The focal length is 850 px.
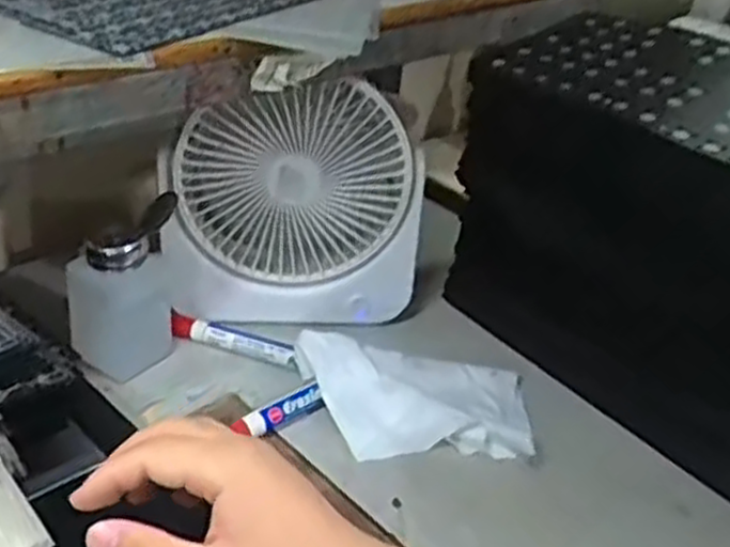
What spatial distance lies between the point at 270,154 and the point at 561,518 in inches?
12.16

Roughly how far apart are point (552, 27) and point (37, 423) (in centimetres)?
43.3

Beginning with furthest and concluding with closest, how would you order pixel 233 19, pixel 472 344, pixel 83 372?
pixel 472 344 > pixel 83 372 > pixel 233 19

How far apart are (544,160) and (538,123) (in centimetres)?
2.6

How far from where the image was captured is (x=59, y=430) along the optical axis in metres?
0.536

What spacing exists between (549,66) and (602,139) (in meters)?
0.069

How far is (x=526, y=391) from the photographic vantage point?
24.35 inches

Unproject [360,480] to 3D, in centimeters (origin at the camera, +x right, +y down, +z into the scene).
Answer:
(-0.3, 12.9, 53.0)

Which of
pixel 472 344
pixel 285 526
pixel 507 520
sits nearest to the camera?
pixel 285 526

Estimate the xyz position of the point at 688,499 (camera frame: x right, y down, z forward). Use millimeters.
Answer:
(201, 141, 541)

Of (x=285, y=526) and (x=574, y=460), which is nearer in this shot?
(x=285, y=526)

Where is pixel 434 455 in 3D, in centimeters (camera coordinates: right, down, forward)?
(4.6, 12.0, 56.4)

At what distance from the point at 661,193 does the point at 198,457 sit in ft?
1.083

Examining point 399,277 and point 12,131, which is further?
point 399,277

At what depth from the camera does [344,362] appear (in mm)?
598

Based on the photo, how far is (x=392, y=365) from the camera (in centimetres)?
61.3

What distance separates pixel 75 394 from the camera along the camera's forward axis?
564mm

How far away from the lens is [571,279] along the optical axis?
626mm

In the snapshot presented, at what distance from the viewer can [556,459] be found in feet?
1.833

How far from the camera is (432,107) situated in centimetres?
103.4

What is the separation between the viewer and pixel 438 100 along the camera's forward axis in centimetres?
101.6

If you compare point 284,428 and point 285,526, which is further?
point 284,428

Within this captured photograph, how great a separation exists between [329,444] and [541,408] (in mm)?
154
